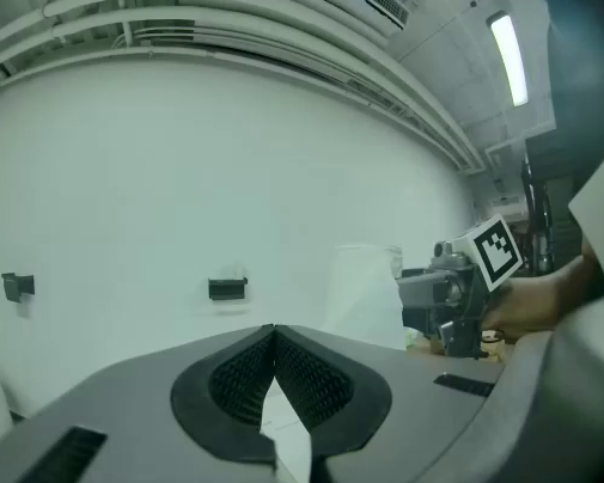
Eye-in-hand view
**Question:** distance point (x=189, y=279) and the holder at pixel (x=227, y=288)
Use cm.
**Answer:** about 18.6 cm

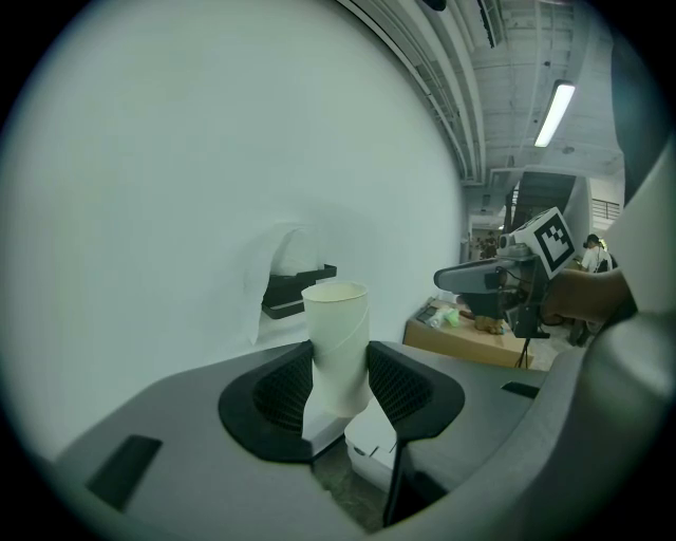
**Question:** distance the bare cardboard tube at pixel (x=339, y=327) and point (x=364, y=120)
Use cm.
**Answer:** about 74.2 cm

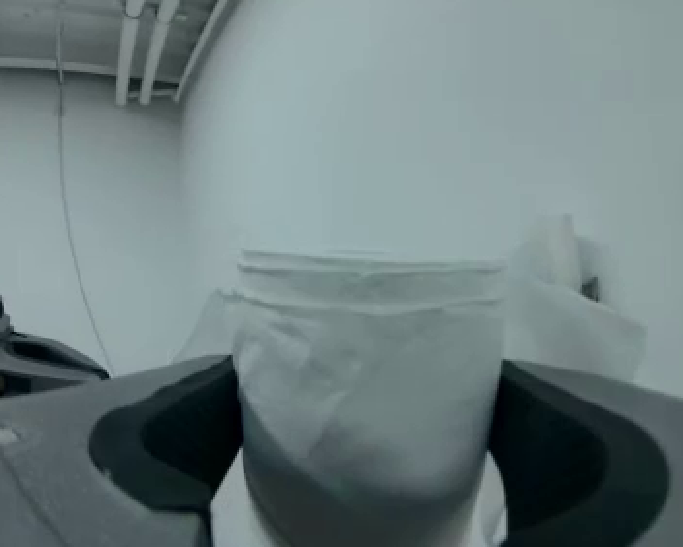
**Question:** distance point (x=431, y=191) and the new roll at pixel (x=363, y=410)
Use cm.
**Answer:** about 47.9 cm

